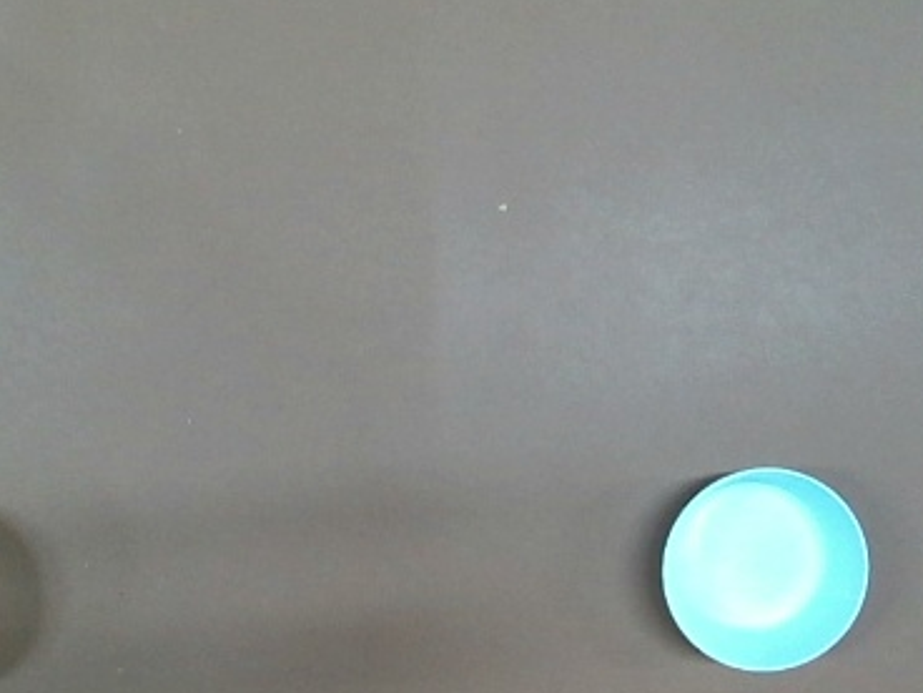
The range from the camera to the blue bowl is 59.5 cm.
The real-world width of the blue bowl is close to 12.0 cm.
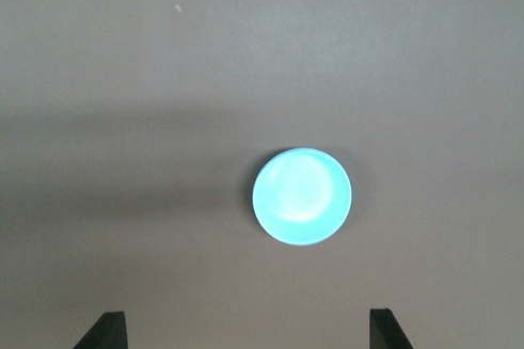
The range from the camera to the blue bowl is 52.7 cm.
